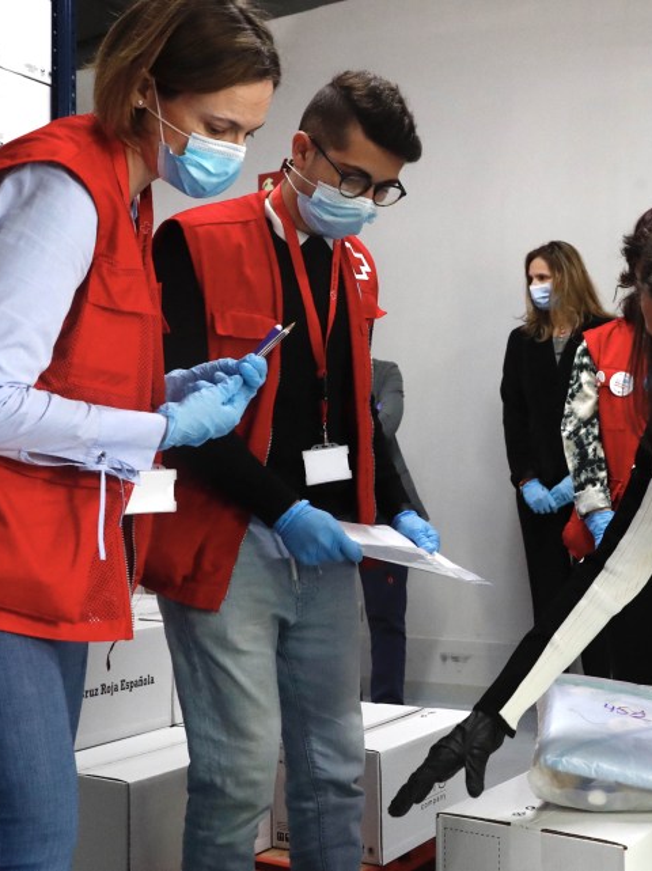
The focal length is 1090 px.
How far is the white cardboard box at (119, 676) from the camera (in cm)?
227.5
